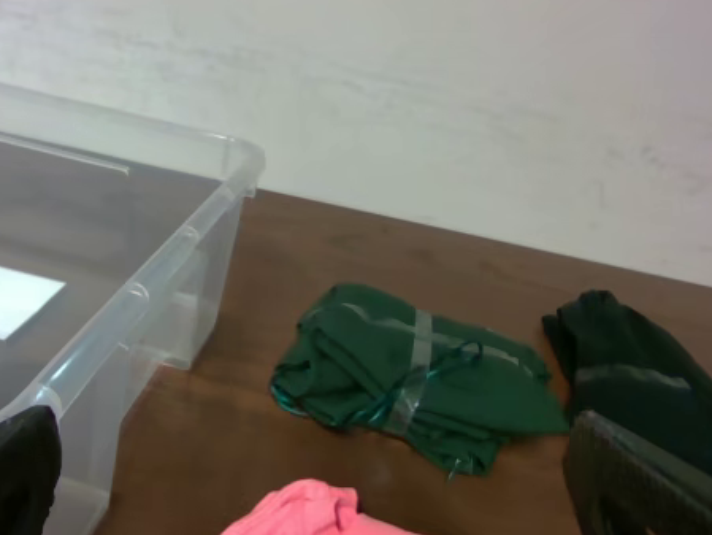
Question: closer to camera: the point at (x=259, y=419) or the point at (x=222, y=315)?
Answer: The point at (x=259, y=419).

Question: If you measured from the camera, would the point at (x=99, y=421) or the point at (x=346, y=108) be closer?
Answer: The point at (x=99, y=421).

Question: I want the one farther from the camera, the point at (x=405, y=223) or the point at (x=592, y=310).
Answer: The point at (x=405, y=223).

